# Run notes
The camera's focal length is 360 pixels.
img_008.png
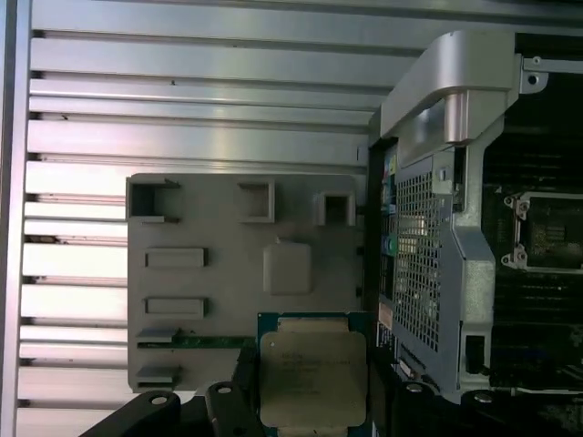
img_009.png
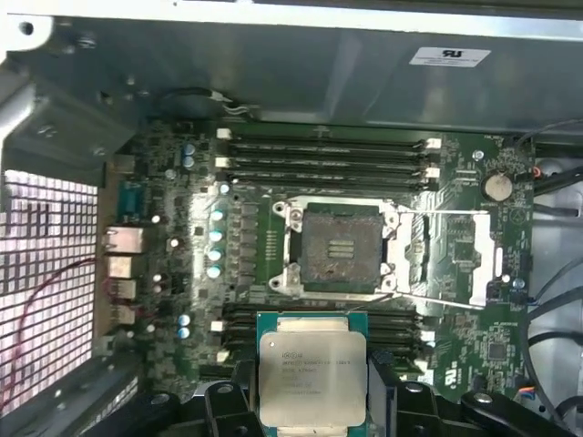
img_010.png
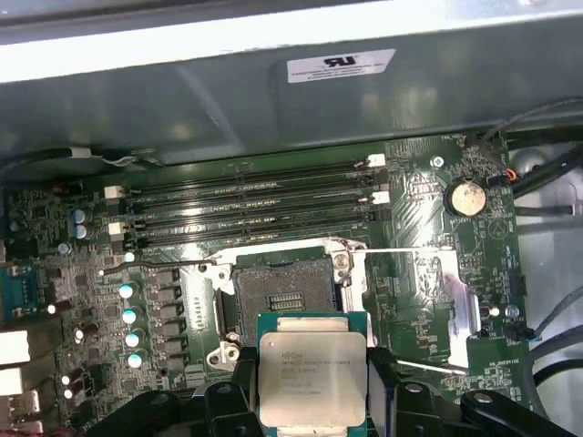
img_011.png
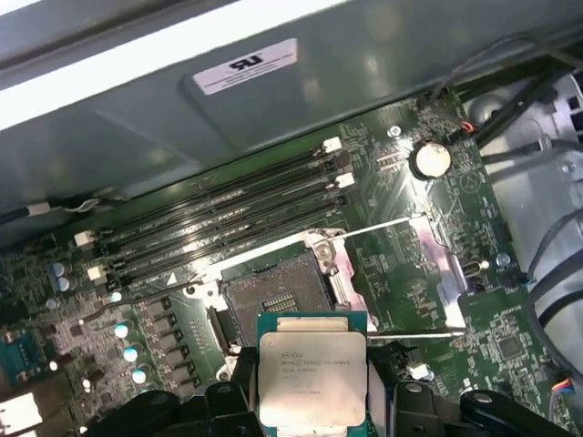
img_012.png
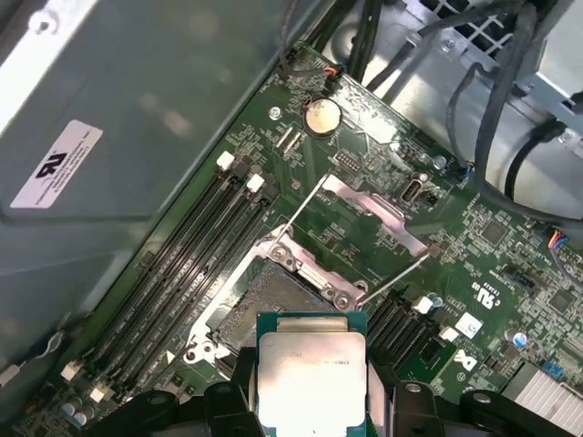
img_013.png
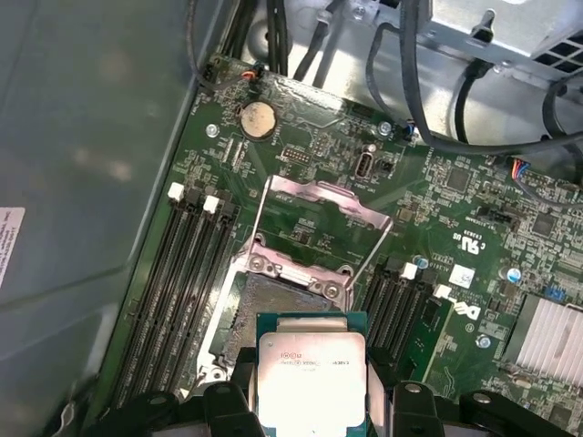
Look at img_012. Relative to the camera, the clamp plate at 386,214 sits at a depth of twenty-one centimetres.
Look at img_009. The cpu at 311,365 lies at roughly fourteen centimetres from the camera.
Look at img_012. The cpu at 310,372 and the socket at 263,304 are eight centimetres apart.
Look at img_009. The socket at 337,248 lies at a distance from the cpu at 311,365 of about thirteen centimetres.
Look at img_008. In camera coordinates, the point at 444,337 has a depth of twenty centimetres.
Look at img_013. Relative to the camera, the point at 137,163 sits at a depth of eighteen centimetres.
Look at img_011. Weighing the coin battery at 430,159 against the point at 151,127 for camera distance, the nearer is the point at 151,127.
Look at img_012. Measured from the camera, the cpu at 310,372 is fourteen centimetres away.
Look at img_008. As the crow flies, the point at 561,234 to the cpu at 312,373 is thirty-two centimetres.
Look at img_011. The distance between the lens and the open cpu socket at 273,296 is twenty-one centimetres.
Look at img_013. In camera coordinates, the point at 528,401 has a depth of twenty-two centimetres.
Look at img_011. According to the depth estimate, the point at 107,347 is twenty-two centimetres from the camera.
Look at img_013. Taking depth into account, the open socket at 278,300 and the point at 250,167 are eight centimetres apart.
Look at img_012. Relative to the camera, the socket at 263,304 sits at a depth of twenty-one centimetres.
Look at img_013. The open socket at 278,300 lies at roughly twenty-one centimetres from the camera.
